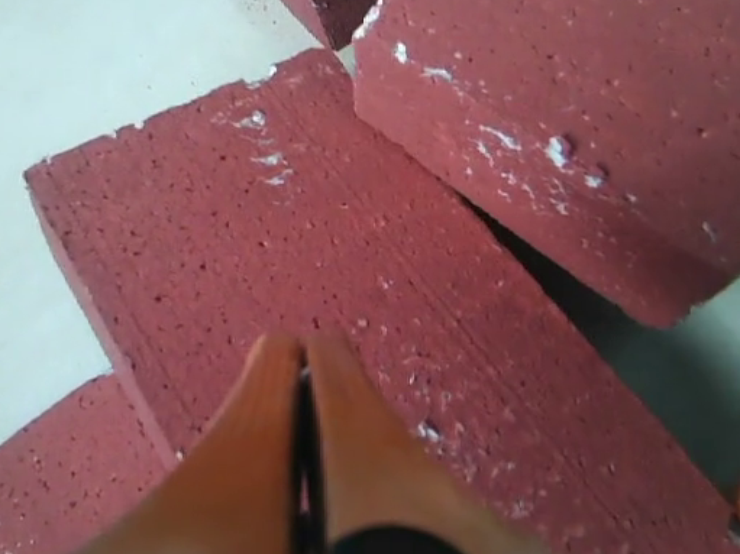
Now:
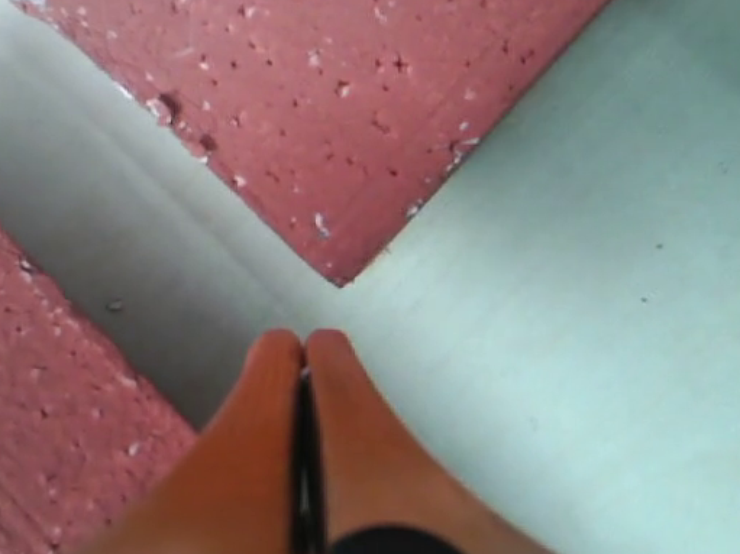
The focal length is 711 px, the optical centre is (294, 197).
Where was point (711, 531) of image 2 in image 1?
out of view
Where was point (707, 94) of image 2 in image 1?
out of view
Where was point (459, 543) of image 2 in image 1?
on the gripper
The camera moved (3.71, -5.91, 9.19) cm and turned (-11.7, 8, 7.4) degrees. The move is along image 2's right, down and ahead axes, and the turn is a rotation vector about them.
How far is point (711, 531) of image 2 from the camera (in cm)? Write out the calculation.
In image 1: out of view, so can't triangulate
Depth ≈ 16.3 cm
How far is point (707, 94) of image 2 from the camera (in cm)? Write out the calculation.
In image 1: out of view, so can't triangulate
Depth ≈ 17.3 cm
